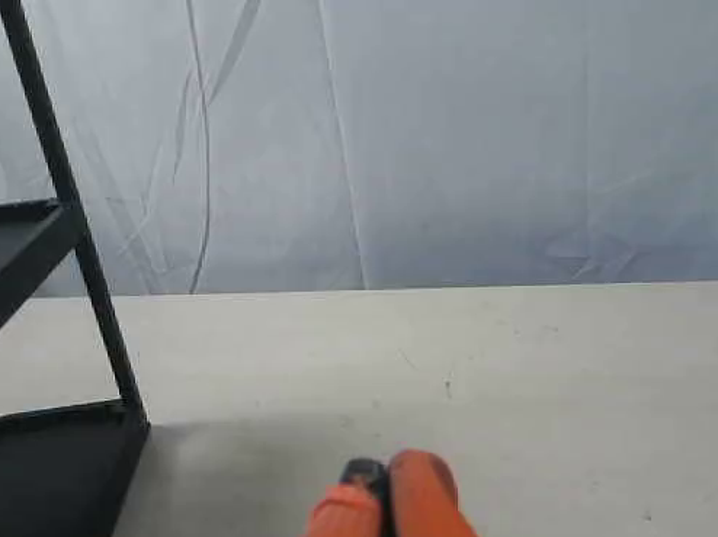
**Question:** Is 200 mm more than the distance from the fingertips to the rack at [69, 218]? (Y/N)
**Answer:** N.

